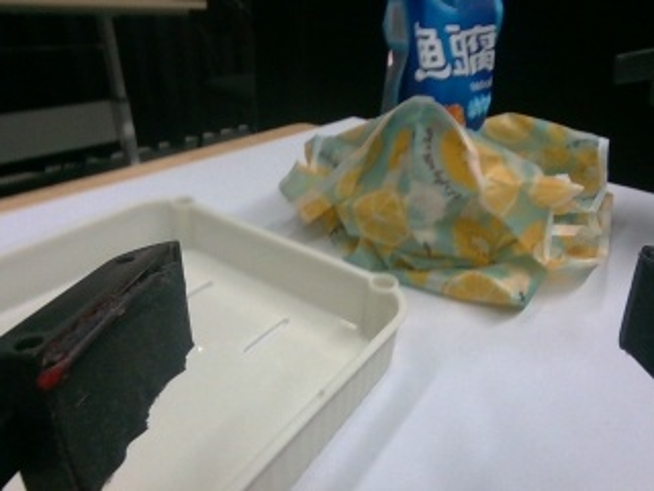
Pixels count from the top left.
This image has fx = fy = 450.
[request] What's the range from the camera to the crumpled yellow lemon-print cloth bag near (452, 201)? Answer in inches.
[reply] 10.5 inches
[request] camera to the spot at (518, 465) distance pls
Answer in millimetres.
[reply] 187 millimetres
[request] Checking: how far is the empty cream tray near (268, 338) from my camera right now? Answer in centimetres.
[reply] 25.1 centimetres
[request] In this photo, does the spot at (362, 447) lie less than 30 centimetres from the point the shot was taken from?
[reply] yes
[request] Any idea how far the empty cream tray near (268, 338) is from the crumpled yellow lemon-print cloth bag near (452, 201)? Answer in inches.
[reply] 5.3 inches
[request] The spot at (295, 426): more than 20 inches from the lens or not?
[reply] no
